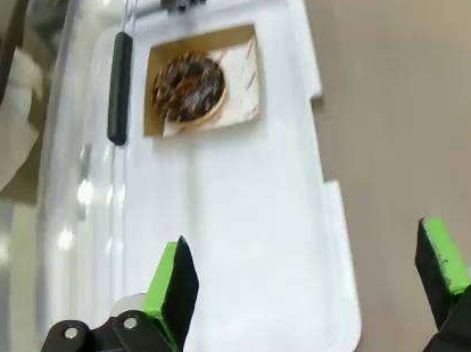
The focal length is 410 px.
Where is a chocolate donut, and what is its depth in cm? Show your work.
Position in the image: (190, 85)
Edge pixels: (154, 105), (222, 71)
Span in the image = √((222 - 154)² + (105 - 71)²) = 76 px
True span ≈ 9.0 cm
Distance = focal length × true span / span in the image = 410 × 9.0 / 76 = 48.6 cm
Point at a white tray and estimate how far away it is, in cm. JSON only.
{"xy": [242, 190], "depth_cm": 43.9}
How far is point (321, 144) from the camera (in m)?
0.45
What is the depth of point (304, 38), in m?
0.48
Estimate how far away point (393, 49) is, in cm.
47.2
